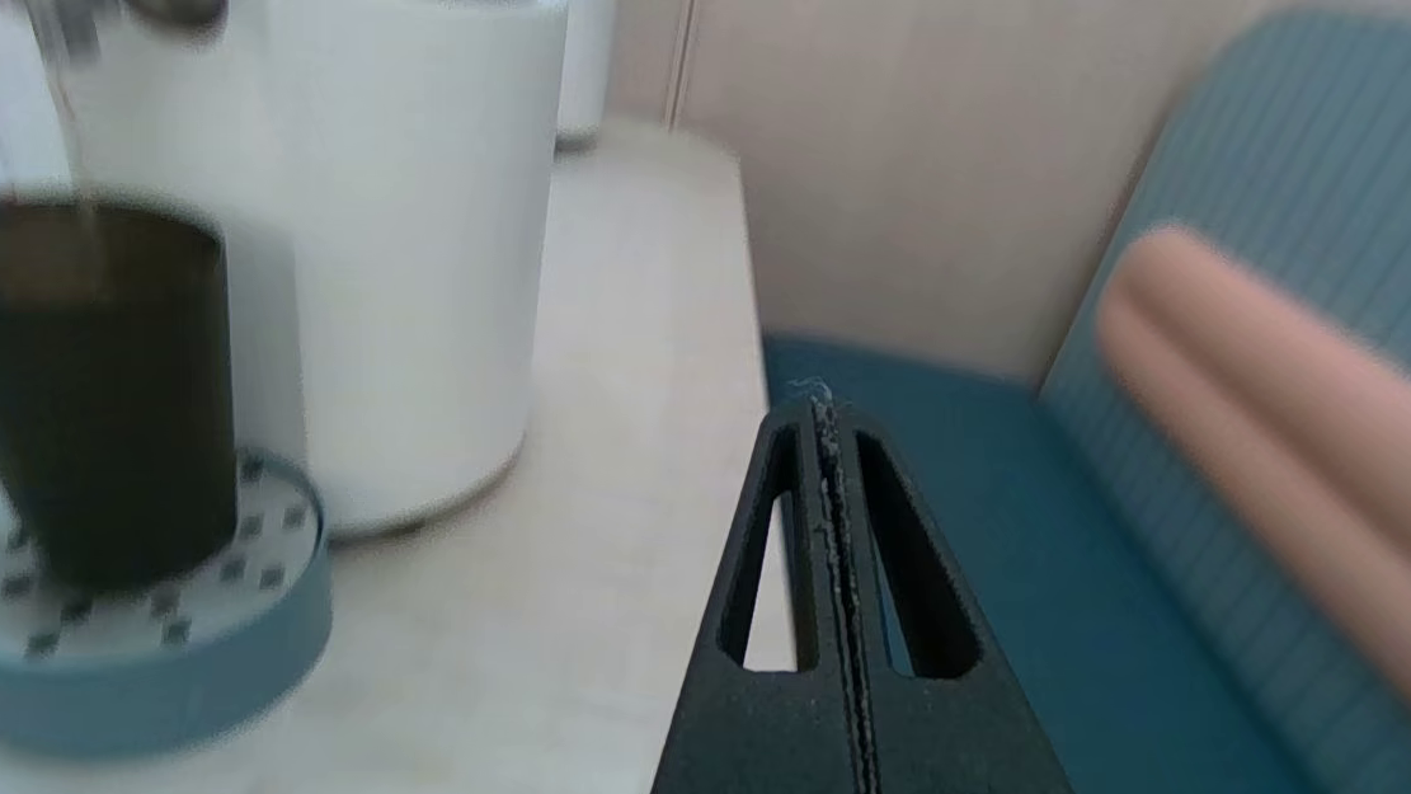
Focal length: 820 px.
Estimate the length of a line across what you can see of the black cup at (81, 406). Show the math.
Physical span ≈ 12.5 cm
Edges: (71, 202), (91, 589)
Span in the image = √((91 − 71)² + (589 − 202)²) = 388 px
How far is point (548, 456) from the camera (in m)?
0.458
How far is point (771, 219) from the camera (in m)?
1.275
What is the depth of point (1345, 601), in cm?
76.7
